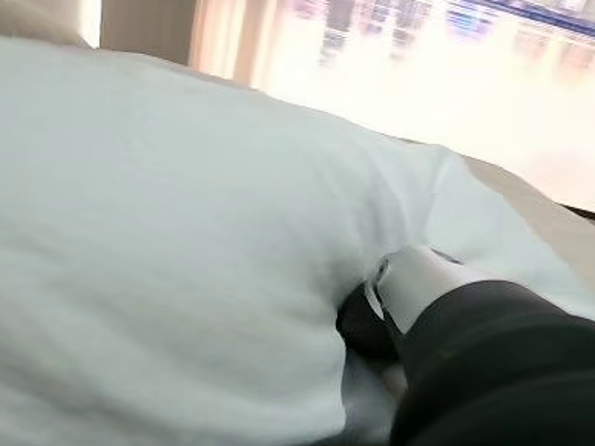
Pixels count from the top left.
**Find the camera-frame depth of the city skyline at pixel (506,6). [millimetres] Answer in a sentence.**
In this image, the depth of the city skyline at pixel (506,6) is roughly 2570 mm.

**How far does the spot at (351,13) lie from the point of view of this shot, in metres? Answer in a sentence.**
Relative to the camera, the spot at (351,13) sits at a depth of 2.703 m.

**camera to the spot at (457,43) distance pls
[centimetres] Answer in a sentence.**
The spot at (457,43) has a depth from the camera of 268.4 cm.

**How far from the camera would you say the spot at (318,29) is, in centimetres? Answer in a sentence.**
In this image, the depth of the spot at (318,29) is roughly 277.2 cm.

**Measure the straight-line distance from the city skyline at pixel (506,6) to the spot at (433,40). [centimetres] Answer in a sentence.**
The real-world distance between the city skyline at pixel (506,6) and the spot at (433,40) is approximately 38.1 cm.

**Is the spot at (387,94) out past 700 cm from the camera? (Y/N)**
N

